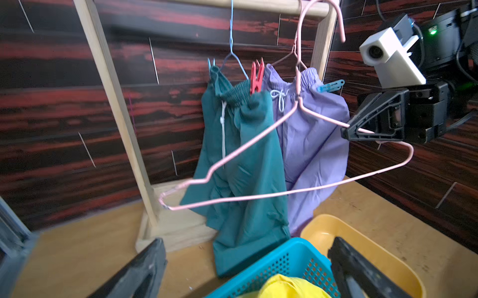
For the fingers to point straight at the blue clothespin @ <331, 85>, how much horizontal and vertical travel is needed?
18.7 centimeters right and 4.3 centimeters up in the gripper's frame.
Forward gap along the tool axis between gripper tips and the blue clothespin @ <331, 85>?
32.1 centimeters more.
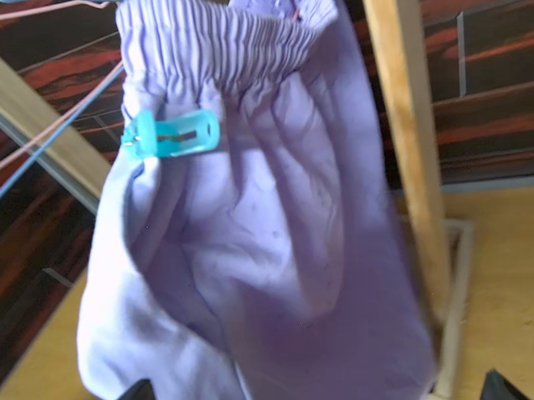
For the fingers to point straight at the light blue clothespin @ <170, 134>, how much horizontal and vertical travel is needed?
6.1 centimeters left and 5.0 centimeters up in the gripper's frame.
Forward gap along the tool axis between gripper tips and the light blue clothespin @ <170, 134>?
7.7 centimeters more.
